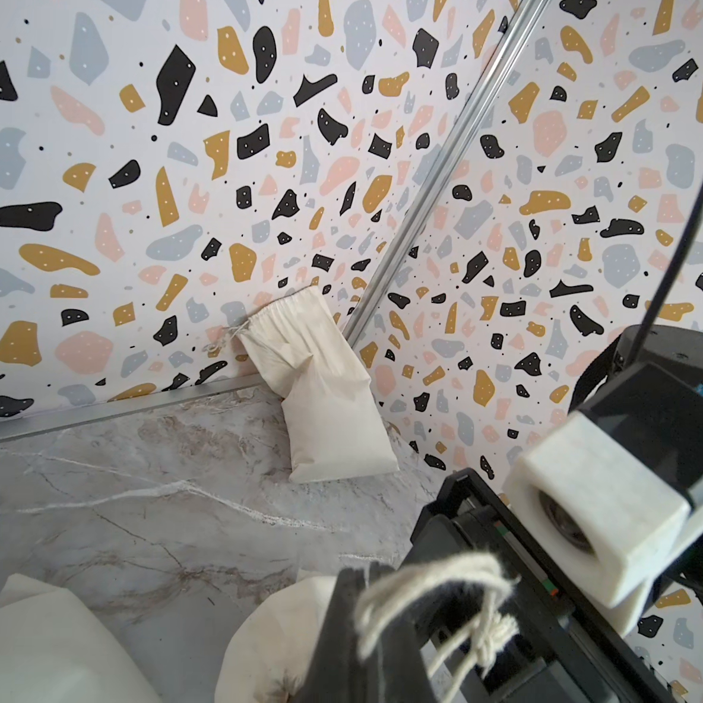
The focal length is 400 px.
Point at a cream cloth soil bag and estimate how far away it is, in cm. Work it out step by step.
Position in the image: (310, 367)
Edge pixels: (282, 299), (347, 476)
Size in the image = √((347 − 282)² + (476 − 299)²) = 189 px
Real size ≈ 27.1 cm
Depth = focal length × real size / size in the image = 400 × 27.1 / 189 = 57.4 cm
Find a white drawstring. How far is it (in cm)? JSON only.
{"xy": [377, 607], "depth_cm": 7.5}
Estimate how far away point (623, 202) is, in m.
0.611
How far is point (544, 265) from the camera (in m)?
0.675
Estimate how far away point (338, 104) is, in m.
0.489
